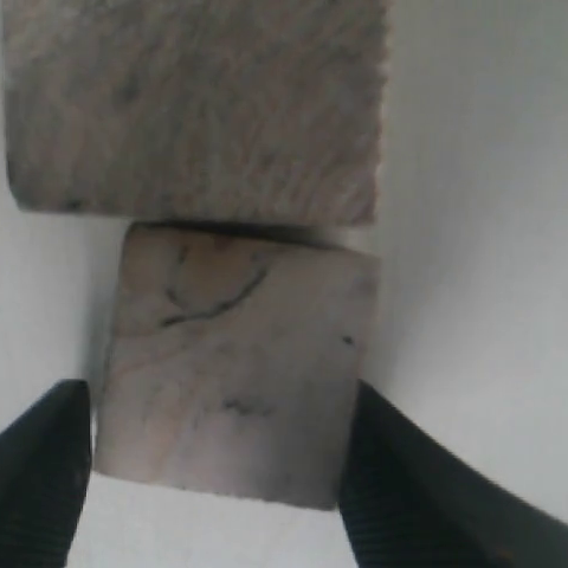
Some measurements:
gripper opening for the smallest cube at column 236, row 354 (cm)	3.6
